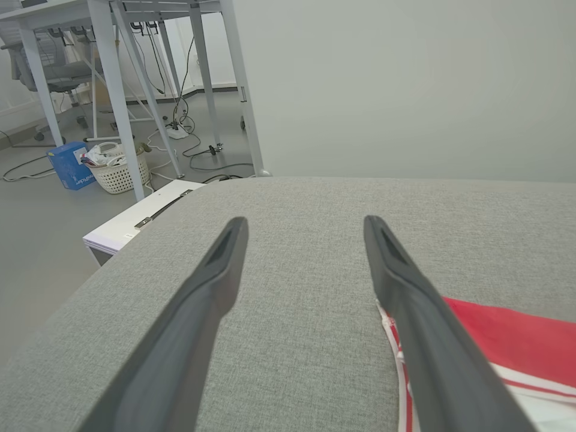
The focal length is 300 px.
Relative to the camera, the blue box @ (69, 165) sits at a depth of 145.4 cm.
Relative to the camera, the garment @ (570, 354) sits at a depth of 18.3 cm.
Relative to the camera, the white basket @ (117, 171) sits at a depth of 133.7 cm.
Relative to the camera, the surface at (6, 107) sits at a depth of 241.3 cm.
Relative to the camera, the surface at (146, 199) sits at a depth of 91.7 cm.
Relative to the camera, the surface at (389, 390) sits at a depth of 19.2 cm.
